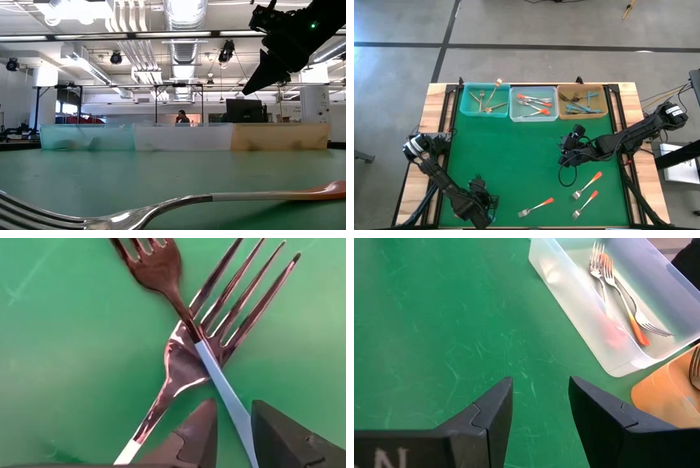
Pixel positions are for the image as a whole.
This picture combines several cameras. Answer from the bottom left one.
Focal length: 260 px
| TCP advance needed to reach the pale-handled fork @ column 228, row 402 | 0.8 centimeters. |
